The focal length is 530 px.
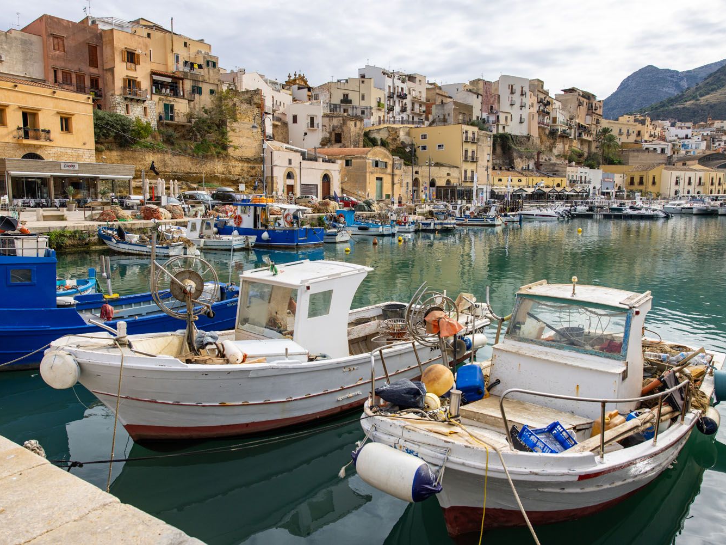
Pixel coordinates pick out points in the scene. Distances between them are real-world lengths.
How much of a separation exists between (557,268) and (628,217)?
47647mm

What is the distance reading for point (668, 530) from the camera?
605cm

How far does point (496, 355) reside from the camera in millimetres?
6651

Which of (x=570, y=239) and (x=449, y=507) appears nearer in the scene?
(x=449, y=507)

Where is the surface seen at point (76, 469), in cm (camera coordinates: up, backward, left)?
(-258, -686, 375)

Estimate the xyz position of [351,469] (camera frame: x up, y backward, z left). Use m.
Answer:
(-2.67, -7.17, 0.16)

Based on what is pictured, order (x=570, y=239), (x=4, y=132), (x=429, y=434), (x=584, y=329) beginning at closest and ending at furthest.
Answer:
(x=429, y=434) → (x=584, y=329) → (x=4, y=132) → (x=570, y=239)

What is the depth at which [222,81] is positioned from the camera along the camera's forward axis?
50122 mm

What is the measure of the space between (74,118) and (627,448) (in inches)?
1476

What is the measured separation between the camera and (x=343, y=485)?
6755 millimetres

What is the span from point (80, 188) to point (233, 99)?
1904 cm

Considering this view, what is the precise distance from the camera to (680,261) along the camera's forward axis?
2719 cm

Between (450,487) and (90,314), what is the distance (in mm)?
9218

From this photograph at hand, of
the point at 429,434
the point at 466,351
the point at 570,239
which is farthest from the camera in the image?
the point at 570,239

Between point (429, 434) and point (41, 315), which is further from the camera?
point (41, 315)

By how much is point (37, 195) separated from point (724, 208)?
78.5m

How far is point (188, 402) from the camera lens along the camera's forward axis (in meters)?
6.88

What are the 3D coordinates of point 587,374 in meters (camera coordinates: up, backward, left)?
(-1.16, -6.03, -2.54)

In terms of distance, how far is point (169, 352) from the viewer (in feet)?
25.7

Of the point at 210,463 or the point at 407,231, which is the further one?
the point at 407,231

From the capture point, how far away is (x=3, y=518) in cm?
266

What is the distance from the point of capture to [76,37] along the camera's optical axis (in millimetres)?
41801

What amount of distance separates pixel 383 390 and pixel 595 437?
2180 millimetres
